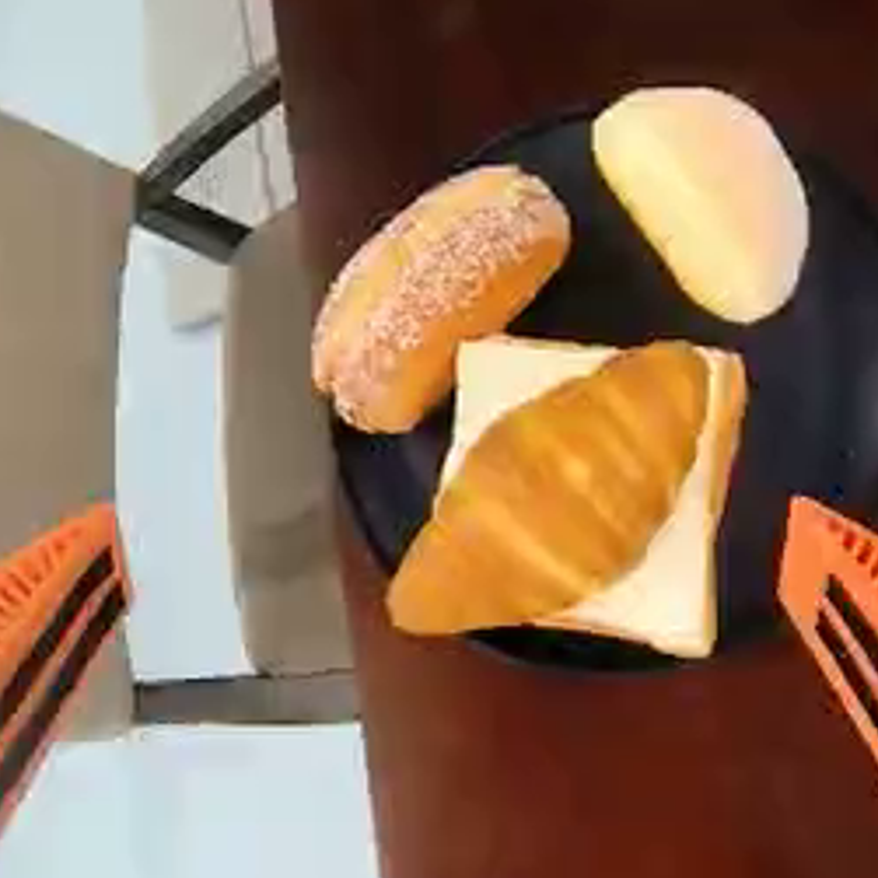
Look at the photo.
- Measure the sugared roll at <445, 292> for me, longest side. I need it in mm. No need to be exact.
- Somewhere around 132 mm.
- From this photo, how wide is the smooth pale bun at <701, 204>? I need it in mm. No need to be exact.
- I'd estimate 60 mm.
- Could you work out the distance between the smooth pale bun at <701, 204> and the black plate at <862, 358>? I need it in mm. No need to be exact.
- Close to 86 mm.
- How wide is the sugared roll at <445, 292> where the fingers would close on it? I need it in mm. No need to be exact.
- Around 66 mm across.
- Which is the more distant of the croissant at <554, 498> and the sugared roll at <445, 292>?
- I'd go with the sugared roll.
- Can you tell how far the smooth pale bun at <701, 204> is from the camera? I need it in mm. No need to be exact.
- 317 mm from the camera.
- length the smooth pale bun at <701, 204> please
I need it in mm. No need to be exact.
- About 102 mm, I think.
